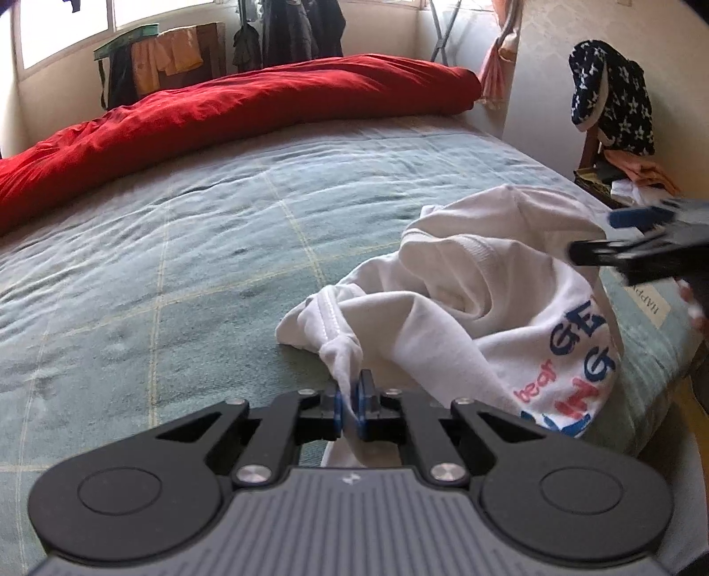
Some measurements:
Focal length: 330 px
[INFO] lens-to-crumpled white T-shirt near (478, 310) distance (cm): 19.1
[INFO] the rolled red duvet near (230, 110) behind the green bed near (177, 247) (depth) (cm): 22.2
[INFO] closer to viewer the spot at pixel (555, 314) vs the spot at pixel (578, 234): spot at pixel (555, 314)
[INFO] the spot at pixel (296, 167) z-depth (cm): 49.1
